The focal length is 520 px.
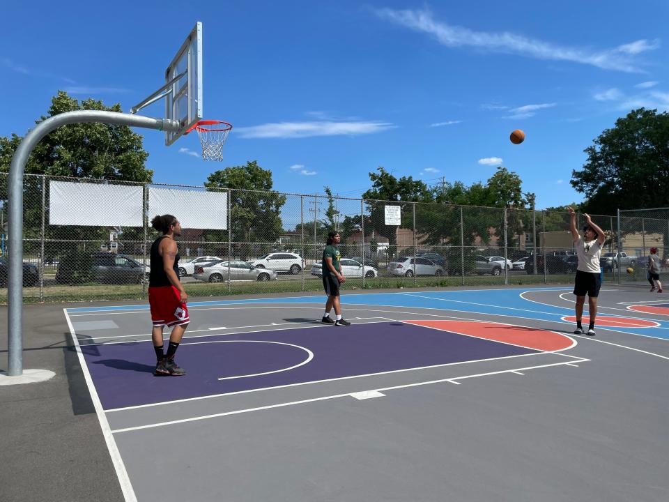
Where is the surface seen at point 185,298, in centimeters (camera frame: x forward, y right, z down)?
(623, -180, 57)

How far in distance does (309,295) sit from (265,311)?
476 centimetres

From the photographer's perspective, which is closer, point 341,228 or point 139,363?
point 139,363

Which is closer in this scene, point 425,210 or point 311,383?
point 311,383

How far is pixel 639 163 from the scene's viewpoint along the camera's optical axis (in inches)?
1714

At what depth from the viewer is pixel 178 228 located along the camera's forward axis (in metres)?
6.44

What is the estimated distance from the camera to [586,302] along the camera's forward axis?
16.9 m

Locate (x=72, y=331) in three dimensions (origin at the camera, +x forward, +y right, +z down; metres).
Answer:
(9.85, -5.01, 1.54)

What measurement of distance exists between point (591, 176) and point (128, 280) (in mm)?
44264

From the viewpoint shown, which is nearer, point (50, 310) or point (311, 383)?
point (311, 383)

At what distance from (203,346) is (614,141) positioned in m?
47.8

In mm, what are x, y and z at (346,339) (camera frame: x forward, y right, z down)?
(9078, 215, 1551)

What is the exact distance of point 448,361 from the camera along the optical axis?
726cm

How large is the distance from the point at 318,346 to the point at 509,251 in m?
18.6

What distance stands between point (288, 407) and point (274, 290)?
537 inches

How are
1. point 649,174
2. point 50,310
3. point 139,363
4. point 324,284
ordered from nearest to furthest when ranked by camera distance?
point 139,363 < point 324,284 < point 50,310 < point 649,174

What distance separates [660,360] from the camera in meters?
7.43

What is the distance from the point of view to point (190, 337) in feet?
30.3

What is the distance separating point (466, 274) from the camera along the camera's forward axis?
2330 cm

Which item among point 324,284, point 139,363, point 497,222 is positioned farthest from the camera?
point 497,222

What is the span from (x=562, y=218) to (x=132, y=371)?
27.5 metres

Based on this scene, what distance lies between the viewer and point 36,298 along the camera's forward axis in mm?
14883

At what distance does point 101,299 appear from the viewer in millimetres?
15641
